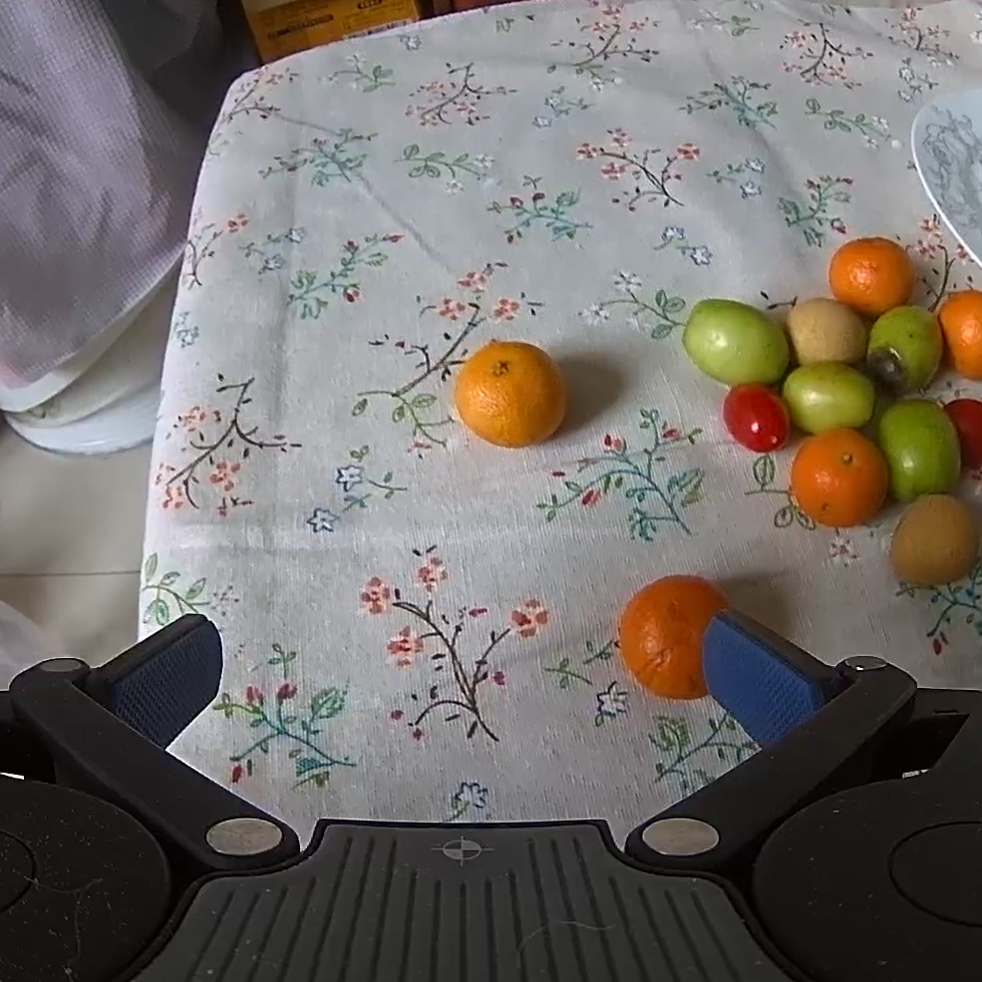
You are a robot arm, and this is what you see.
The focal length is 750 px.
Where the flowered cloth @ (x=559, y=172) currently is, that's where the orange @ (x=509, y=393) should go; what's the move in the camera's left/right, up/down and forward/back directions? [centimeters] Count left and down and forward as positive.
[-2.8, -10.3, 8.8]
In terms of width, is the orange @ (x=509, y=393) smaller than 5.4 cm?
yes
